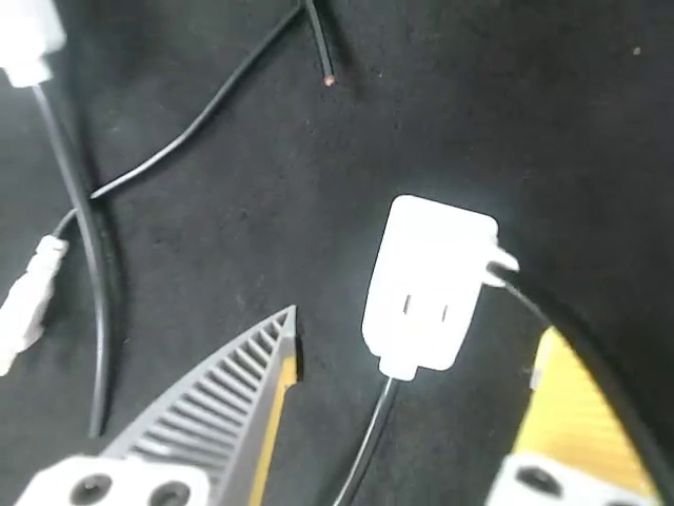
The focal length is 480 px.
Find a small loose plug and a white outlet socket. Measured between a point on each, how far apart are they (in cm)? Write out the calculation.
Small loose plug: pixel (23, 306), depth: about 16.4 cm
White outlet socket: pixel (427, 286), depth: about 14.0 cm
Offset across the image: about 13.3 cm
Depth offset = 16.4 - 14.0 = 2.4 cm
Total distance = sqrt(offset across the image^2 + depth offset^2) = sqrt(13.3^2 + 2.4^2) = 13.5 cm
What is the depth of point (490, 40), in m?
0.15
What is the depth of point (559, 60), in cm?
15.3
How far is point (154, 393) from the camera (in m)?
0.18
